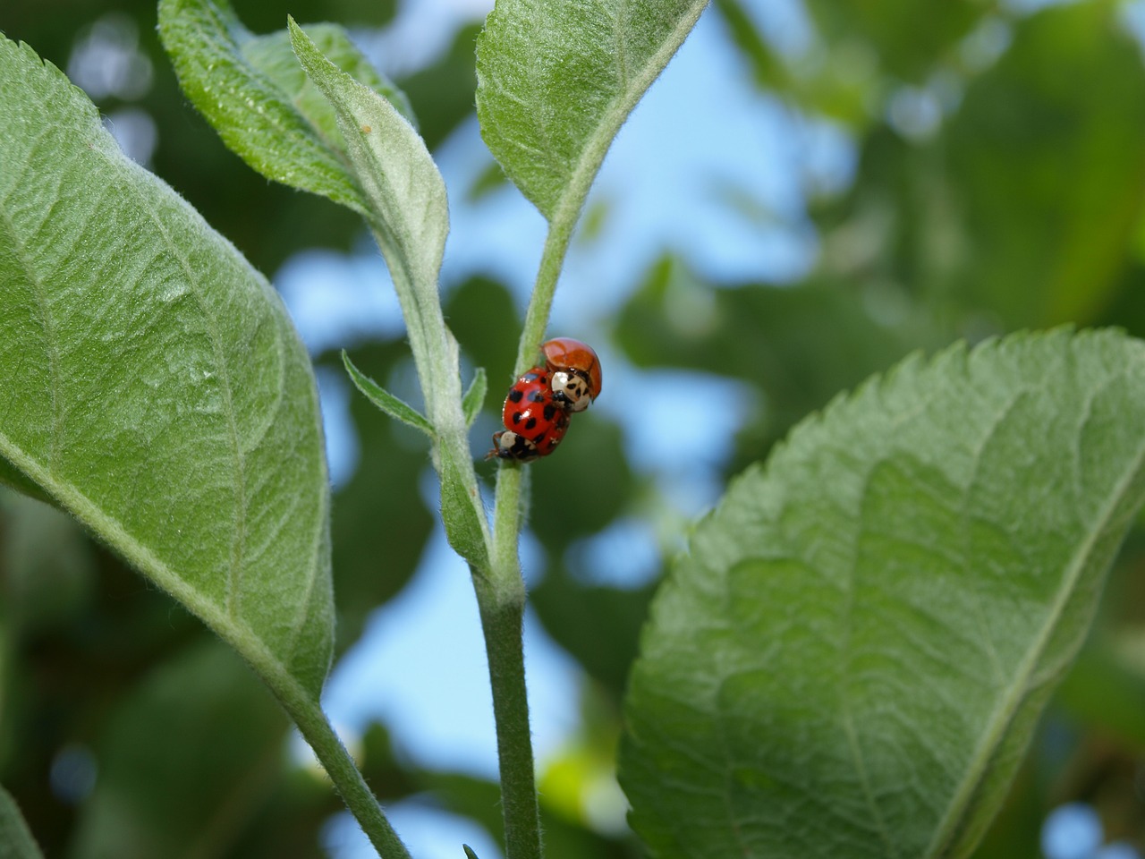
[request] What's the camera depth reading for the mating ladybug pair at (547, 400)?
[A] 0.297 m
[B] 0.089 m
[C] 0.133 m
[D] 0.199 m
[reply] C
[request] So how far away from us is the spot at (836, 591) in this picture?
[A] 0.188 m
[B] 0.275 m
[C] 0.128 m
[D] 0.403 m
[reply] C
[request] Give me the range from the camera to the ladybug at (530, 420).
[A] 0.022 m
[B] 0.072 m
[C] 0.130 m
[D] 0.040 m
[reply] C
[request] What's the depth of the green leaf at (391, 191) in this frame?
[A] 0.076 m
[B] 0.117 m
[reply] B
